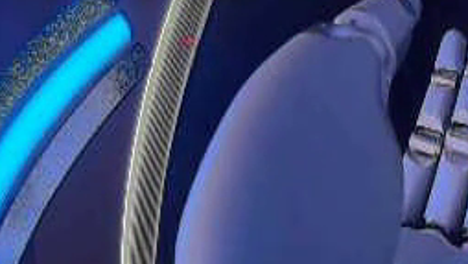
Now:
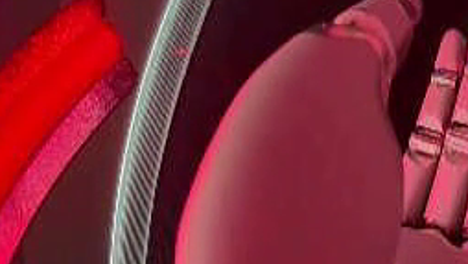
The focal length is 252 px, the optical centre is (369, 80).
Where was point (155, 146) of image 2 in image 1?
[164, 134]
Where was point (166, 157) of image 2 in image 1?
[175, 145]
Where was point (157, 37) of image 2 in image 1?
[164, 28]
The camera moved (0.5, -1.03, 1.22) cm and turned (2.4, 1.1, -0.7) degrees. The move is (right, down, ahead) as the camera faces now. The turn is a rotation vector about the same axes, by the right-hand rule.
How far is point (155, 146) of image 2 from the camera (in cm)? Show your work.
Same point in image 1: (164, 134)
Lens distortion: too large to triangulate
Depth: about 76.8 cm
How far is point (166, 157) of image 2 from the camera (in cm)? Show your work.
Same point in image 1: (175, 145)
Lens distortion: too large to triangulate
Depth: about 79.6 cm
